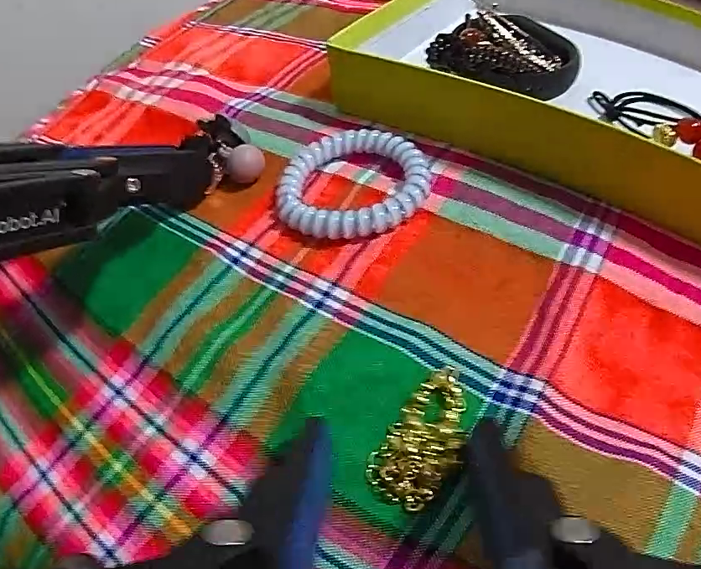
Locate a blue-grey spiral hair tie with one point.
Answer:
[350,226]

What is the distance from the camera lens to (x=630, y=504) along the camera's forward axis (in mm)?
104

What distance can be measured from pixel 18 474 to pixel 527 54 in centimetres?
24.5

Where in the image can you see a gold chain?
[421, 455]

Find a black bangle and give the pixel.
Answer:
(555, 78)

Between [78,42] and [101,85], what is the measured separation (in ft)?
1.882

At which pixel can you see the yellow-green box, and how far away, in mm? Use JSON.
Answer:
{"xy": [651, 195], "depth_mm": 148}

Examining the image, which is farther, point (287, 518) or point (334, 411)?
point (334, 411)

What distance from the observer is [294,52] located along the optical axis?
0.864ft

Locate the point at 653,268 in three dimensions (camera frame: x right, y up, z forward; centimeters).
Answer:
(9.7, 0.6, 14.5)

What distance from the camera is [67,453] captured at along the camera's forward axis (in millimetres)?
135

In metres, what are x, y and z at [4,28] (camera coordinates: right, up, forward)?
(-0.547, 0.401, 0.598)

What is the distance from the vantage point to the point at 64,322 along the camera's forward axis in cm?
16.8

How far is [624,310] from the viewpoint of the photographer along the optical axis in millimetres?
138

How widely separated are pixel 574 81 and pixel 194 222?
0.573ft

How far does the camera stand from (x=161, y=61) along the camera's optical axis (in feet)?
0.931

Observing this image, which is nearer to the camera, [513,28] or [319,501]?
[319,501]

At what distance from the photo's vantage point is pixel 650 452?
0.363ft

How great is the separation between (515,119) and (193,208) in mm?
123

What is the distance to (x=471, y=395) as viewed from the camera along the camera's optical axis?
13.0 cm

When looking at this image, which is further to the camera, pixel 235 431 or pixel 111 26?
pixel 111 26
